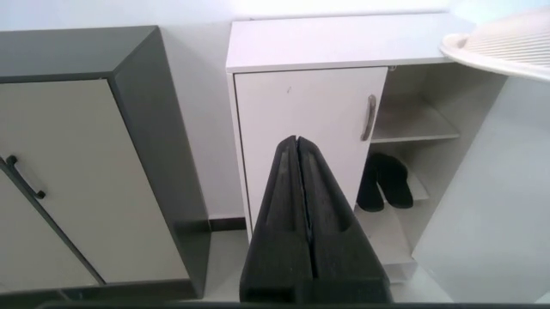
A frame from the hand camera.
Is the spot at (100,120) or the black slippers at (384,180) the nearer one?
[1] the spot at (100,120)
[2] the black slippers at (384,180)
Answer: [1]
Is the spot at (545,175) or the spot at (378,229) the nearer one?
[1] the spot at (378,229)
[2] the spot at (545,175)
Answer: [2]
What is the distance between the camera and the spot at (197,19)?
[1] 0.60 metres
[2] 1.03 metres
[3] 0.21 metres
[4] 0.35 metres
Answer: [1]
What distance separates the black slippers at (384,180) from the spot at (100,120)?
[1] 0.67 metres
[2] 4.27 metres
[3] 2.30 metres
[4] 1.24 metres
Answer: [1]
